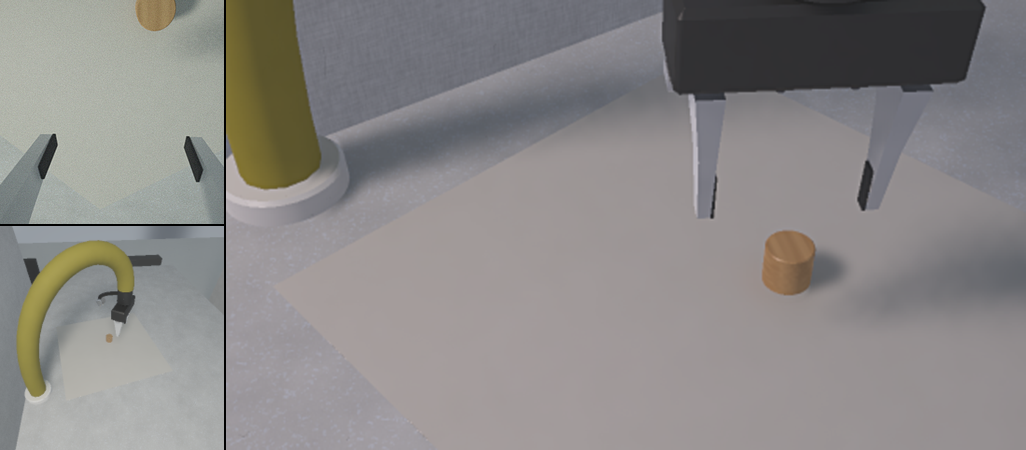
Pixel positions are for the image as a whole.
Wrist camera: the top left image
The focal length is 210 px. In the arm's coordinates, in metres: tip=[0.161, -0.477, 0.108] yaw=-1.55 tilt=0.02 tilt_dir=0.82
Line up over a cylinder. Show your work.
Cylinder: at (155, 8)
Going straight down, the gripper lands at: (123, 72)
Offset right in the picture ~ 0.024 m
Offset up in the picture ~ 0.065 m
Picture right, in the arm's axes = (cos(yaw), sin(yaw)) = (cos(-1.55), sin(-1.55)) = (0.021, -1.000)
Picture up, in the arm's axes = (-sin(yaw), cos(yaw)) = (1.000, 0.021)
Move = offset right * picture right + offset up * picture up = 0.024 * (0.021, -1.000) + 0.065 * (1.000, 0.021) = (0.066, -0.023) m
New position = tip + move = (0.161, -0.477) + (0.066, -0.023) = (0.227, -0.500) m
Length of the move = sqrt(0.066**2 + (-0.023)**2) = 0.070 m
Lined up to begin with (within 0.02 m)? 0.070 >= 0.02, so no
